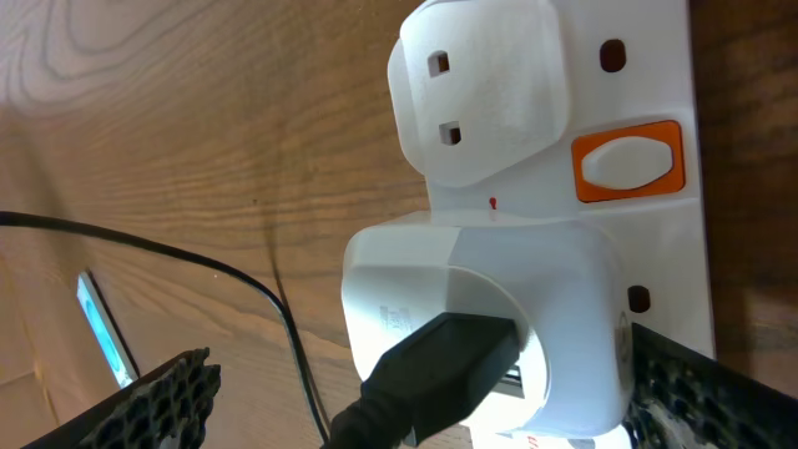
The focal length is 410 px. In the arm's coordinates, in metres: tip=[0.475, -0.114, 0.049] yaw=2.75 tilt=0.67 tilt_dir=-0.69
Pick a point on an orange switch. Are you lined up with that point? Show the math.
Orange switch: pixel (614, 151)
Going straight down, the gripper lands at: (501, 286)
Offset right in the picture ≈ 0.034 m
Offset up in the picture ≈ 0.051 m
Picture right, in the arm's axes = (cos(yaw), sin(yaw)) = (cos(2.75), sin(2.75)) = (-0.924, 0.382)
Picture up, in the arm's axes = (-sin(yaw), cos(yaw)) = (-0.382, -0.924)
Move = offset right * picture right + offset up * picture up = 0.034 * (-0.924, 0.382) + 0.051 * (-0.382, -0.924) = (-0.051, -0.034) m
Target = tip + move = (0.475, -0.114) + (-0.051, -0.034) = (0.424, -0.148) m
Distance to move = sqrt((-0.051)^2 + (-0.034)^2) = 0.061 m
Lined up (within 0.02 m)? 0.061 >= 0.02, so no
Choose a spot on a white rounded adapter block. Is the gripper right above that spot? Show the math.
White rounded adapter block: pixel (478, 80)
Going straight down, the gripper lands at: (501, 286)
Offset right in the picture ≈ 0.002 m
Offset up in the picture ≈ 0.067 m
Picture right, in the arm's axes = (cos(yaw), sin(yaw)) = (cos(2.75), sin(2.75)) = (-0.924, 0.382)
Picture up, in the arm's axes = (-sin(yaw), cos(yaw)) = (-0.382, -0.924)
Move = offset right * picture right + offset up * picture up = 0.002 * (-0.924, 0.382) + 0.067 * (-0.382, -0.924) = (-0.027, -0.061) m
Target = tip + move = (0.475, -0.114) + (-0.027, -0.061) = (0.448, -0.175) m
Distance to move = sqrt((-0.027)^2 + (-0.061)^2) = 0.067 m
Lined up (within 0.02 m)? 0.067 >= 0.02, so no
